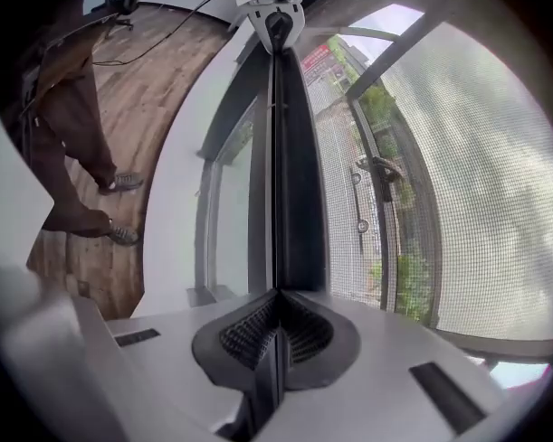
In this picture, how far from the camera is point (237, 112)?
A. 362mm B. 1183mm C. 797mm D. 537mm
D
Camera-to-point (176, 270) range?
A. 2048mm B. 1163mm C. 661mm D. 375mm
C
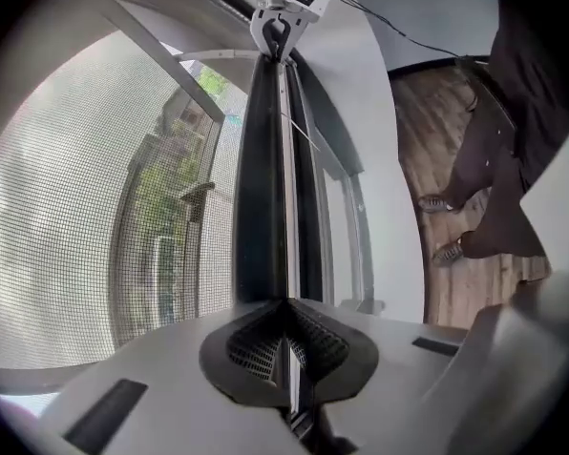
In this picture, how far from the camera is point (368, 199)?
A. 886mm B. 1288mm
A
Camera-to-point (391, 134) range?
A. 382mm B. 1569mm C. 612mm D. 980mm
C
